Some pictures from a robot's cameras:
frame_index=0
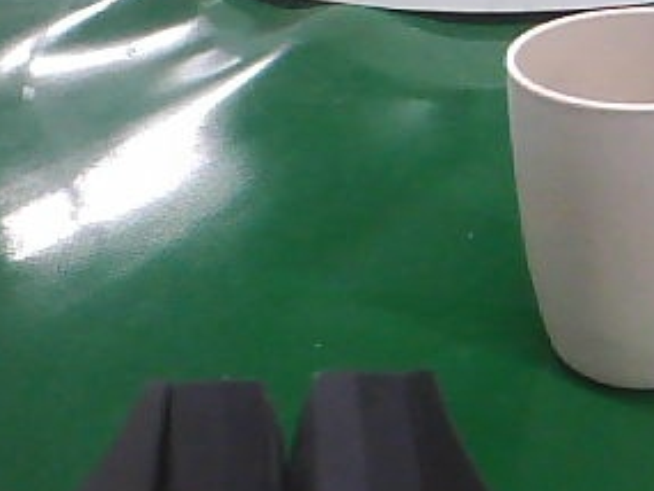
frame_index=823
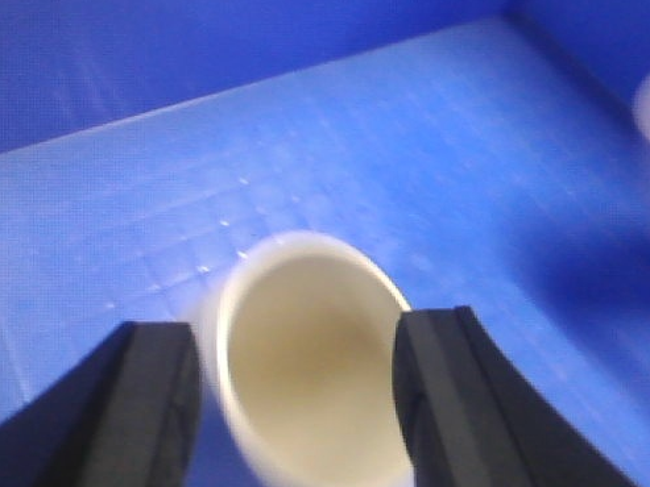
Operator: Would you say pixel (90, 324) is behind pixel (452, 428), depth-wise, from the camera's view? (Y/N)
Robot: Y
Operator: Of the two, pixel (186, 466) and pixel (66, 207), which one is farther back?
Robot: pixel (66, 207)
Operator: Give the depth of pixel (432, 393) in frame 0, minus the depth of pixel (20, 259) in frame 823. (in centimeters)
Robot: -18.6
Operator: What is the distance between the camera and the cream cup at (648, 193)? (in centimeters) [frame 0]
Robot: 31.3
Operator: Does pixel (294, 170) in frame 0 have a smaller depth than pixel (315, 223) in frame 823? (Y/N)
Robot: N
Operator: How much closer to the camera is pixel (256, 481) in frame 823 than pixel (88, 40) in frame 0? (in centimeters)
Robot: 47.2
